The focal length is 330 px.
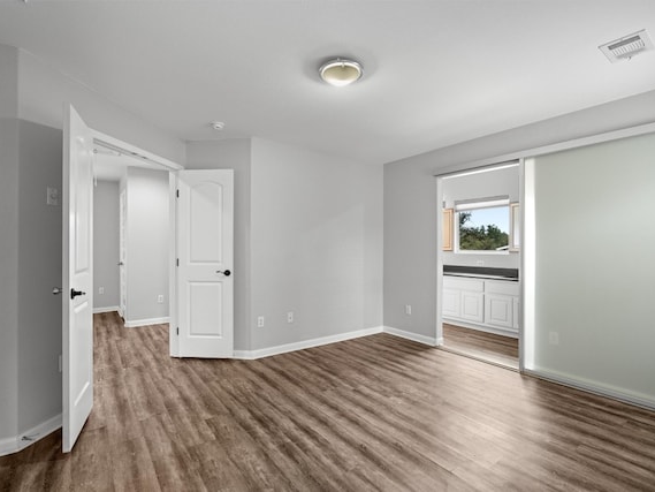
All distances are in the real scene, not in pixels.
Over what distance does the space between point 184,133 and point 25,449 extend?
3.06 metres

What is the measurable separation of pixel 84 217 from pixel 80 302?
61 centimetres

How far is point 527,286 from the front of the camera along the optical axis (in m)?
3.55

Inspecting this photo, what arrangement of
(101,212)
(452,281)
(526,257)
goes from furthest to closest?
1. (101,212)
2. (452,281)
3. (526,257)

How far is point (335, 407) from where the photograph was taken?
2710 mm

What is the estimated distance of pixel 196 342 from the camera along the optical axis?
3805mm

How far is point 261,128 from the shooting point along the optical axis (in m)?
3.59

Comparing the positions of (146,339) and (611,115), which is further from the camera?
(146,339)

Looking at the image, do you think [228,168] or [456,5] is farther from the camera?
[228,168]

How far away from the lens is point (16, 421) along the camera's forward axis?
2.05 meters

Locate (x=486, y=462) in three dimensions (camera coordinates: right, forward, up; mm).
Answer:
(964, 2037, -1318)

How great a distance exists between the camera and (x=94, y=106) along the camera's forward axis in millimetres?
2694

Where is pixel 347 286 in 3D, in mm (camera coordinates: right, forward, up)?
(277, 4775, -582)

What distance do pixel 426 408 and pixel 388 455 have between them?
2.49 feet

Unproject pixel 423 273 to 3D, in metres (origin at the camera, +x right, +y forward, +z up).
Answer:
(1.31, 4.57, -0.38)

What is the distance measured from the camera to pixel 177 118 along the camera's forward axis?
3.25 m

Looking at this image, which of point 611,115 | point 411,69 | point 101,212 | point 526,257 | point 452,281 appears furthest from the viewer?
point 101,212

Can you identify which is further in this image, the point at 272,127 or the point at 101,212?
the point at 101,212

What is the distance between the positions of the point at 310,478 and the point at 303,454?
0.75 feet

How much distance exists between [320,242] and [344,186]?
0.93 metres

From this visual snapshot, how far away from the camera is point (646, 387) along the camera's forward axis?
9.28 ft

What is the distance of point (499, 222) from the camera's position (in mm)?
5655

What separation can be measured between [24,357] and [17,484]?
74cm
